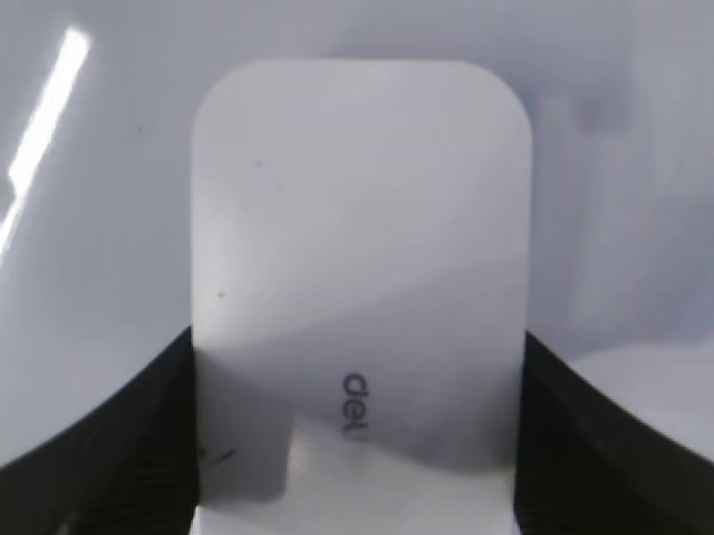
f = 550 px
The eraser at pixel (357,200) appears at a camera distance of 9.4 centimetres.
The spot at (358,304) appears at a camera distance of 9.5 centimetres.
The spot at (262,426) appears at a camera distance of 9.8 centimetres.
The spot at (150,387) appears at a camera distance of 9.0 centimetres.
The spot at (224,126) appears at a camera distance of 9.2 centimetres.
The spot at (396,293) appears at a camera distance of 9.5 centimetres.
